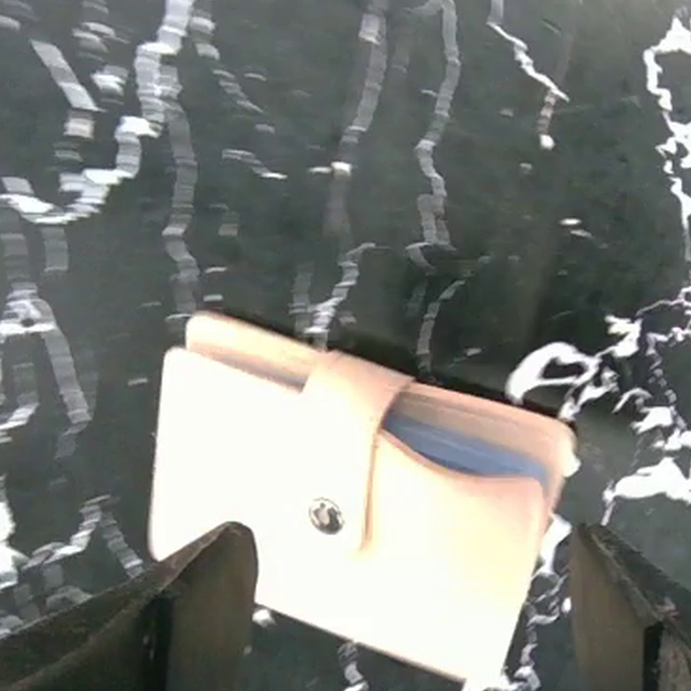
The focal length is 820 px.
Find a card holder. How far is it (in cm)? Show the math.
Location: (356, 522)
Endpoints: (157, 429), (535, 562)
Span in the image = sqrt((535 - 157)**2 + (562 - 429)**2) = 401 px
True span ~ 10.7 cm
Depth = focal length * true span / span in the image = 820 * 10.7 / 401 = 21.9 cm
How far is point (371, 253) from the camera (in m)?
0.196
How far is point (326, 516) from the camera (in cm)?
20.4
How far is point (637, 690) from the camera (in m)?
0.101
